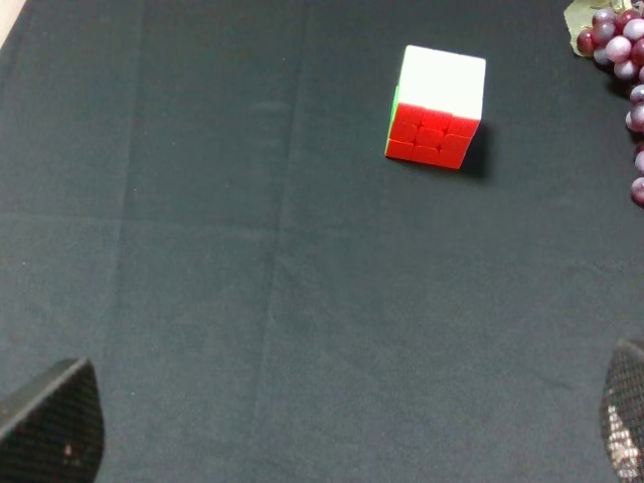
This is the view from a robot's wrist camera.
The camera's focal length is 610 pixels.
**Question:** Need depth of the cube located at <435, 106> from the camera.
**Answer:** Around 40.0 centimetres

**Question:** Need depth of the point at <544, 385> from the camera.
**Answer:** Around 36.7 centimetres

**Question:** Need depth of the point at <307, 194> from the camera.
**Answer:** Around 42.6 centimetres

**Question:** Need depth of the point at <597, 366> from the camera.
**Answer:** Around 37.6 centimetres

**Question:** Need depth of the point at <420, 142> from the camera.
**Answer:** Around 42.7 centimetres

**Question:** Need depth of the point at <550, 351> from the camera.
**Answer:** Around 37.9 centimetres

